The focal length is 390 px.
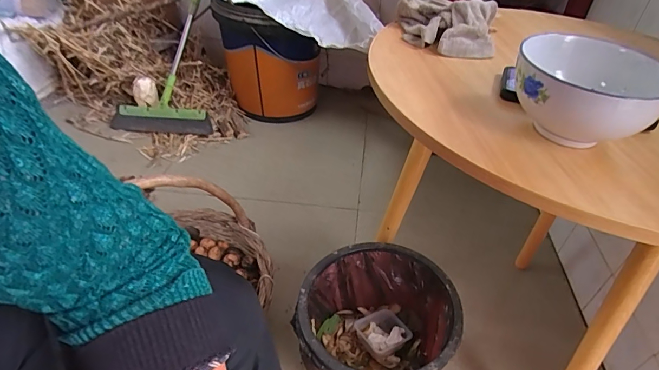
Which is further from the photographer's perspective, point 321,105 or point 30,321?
point 321,105

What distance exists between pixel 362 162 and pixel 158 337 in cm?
121.6

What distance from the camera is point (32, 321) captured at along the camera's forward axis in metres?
0.344

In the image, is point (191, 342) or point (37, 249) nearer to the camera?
point (37, 249)

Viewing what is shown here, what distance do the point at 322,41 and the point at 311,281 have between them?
0.904 m

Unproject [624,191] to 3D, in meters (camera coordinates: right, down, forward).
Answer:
(0.253, 0.005, 0.308)

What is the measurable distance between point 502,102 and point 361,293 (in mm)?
488

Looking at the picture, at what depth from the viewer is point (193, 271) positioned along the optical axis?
0.328 m

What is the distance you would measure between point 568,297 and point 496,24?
0.755m

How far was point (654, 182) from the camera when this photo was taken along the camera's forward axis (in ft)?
1.050

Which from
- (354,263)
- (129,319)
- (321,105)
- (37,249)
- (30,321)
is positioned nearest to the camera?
(37,249)

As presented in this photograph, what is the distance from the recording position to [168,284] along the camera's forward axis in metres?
0.308

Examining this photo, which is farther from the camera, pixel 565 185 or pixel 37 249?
pixel 565 185

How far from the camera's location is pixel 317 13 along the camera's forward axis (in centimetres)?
137.1

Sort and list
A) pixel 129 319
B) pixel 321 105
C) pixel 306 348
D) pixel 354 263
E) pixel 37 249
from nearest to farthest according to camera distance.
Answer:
pixel 37 249 → pixel 129 319 → pixel 306 348 → pixel 354 263 → pixel 321 105

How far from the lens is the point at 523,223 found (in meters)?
1.177

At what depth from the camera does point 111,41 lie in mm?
1622

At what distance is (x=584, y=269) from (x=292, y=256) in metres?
0.782

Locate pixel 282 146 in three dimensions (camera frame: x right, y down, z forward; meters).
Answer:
(-0.167, -0.142, 1.526)

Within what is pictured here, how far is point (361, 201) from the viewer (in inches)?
49.46

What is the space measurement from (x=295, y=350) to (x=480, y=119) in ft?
2.113

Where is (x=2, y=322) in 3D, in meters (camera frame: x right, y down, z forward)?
(-0.251, 0.108, 0.336)

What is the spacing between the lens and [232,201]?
82.7 cm
